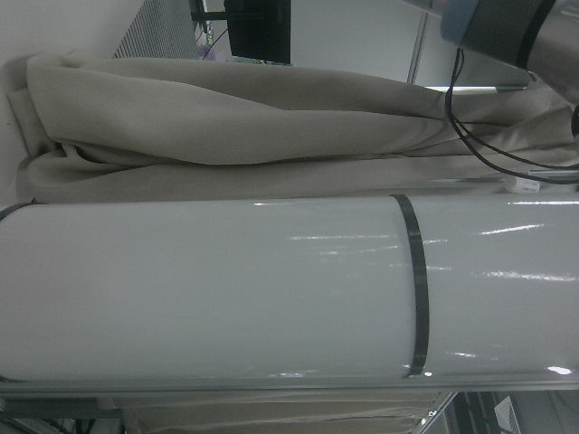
The spot at (347, 240) sits 10 inches from the camera.
Along the camera's viewing axis, the spot at (416, 248) is 9 inches out.
The straight-line distance between the spot at (483, 51) and the spot at (347, 240) is 19 inches.
Seen from the camera, the spot at (35, 302) lies at a depth of 9 inches.
Of the two, the spot at (37, 283) and the spot at (483, 51), the one nearest the camera is the spot at (37, 283).
The range from the camera to the spot at (341, 220) is 10 inches.
